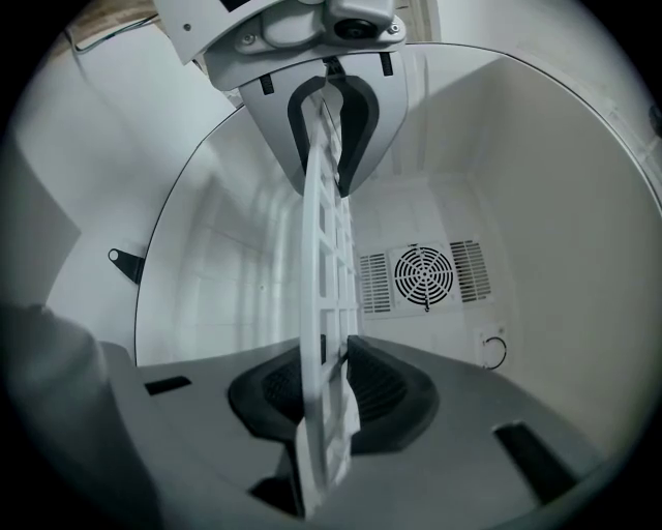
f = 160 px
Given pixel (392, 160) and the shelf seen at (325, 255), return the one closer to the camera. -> the shelf seen at (325, 255)
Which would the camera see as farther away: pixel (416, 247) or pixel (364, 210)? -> pixel (364, 210)
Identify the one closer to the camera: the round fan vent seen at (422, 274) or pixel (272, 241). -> the round fan vent seen at (422, 274)
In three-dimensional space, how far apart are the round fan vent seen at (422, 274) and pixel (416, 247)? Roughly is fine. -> 4 centimetres
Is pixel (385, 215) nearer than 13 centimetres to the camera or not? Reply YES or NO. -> NO
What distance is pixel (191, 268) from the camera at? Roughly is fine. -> 15 centimetres
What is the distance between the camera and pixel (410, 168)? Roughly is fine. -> 23 centimetres
